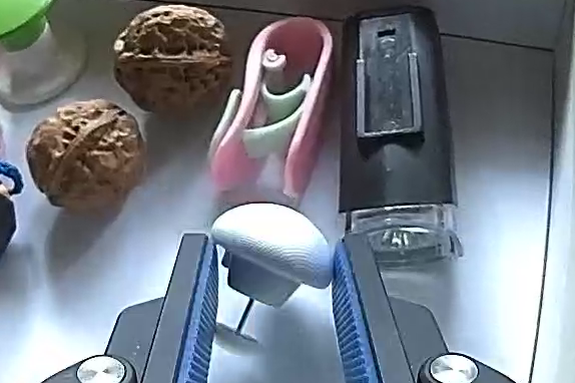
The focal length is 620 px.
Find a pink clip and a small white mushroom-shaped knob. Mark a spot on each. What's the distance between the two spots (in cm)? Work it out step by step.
Pink clip: at (274, 116), depth: about 15.1 cm
Small white mushroom-shaped knob: at (274, 248), depth: about 11.5 cm
Gap in the image plane: about 2.4 cm
Depth gap = 15.1 - 11.5 = 3.6 cm
Distance = sqrt(gap in the image plane^2 + depth gap^2) = sqrt(2.4^2 + 3.6^2) = 4.3 cm
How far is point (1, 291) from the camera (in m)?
0.144
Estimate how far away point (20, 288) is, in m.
0.144
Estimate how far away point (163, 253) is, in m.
0.146
